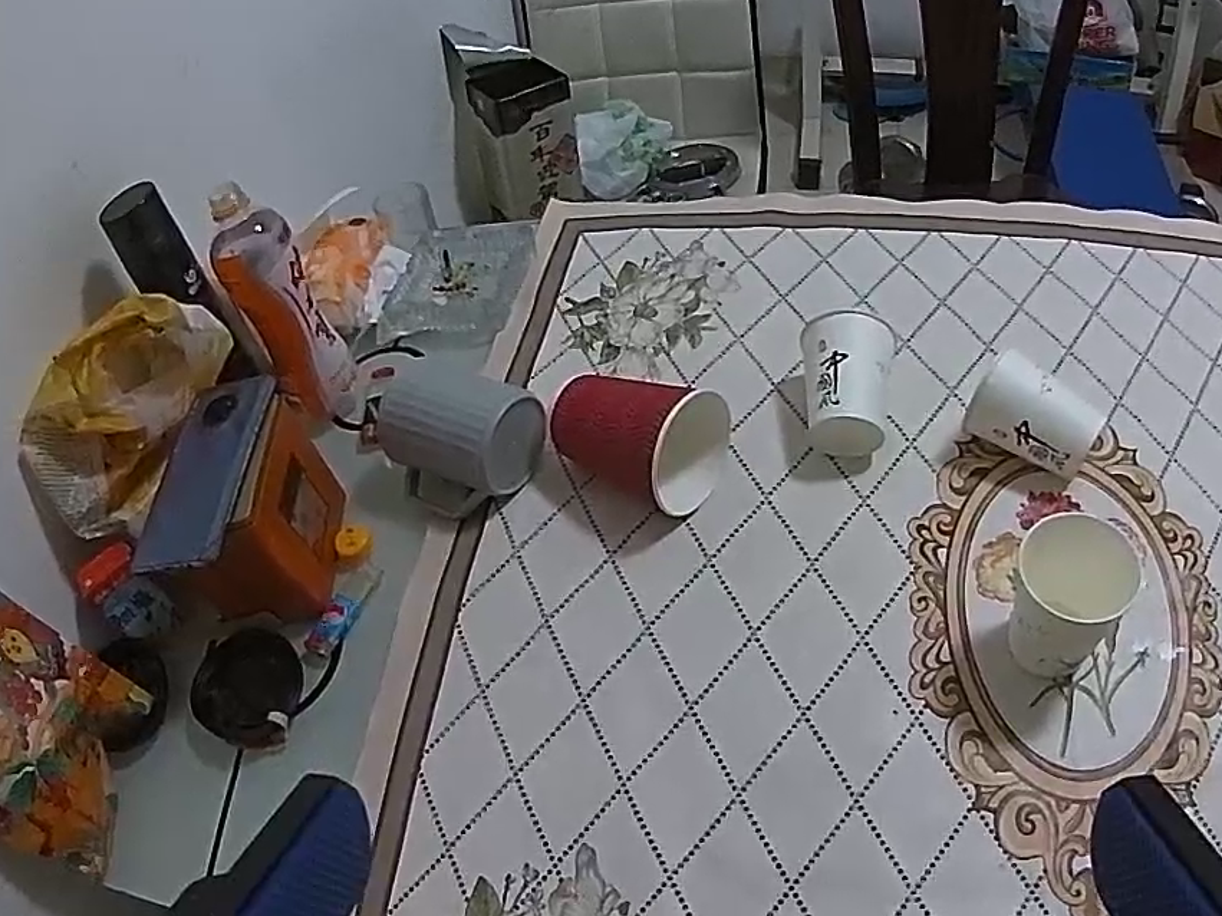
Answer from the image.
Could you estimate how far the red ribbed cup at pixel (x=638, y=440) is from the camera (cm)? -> 56cm
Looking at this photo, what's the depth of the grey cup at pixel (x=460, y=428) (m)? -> 0.58m
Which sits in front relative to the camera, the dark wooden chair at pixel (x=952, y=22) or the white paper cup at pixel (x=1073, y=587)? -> the white paper cup
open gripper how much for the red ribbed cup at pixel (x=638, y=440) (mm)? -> 78mm
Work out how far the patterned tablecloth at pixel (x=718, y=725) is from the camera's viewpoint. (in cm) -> 52cm
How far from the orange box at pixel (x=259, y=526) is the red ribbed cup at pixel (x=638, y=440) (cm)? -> 25cm
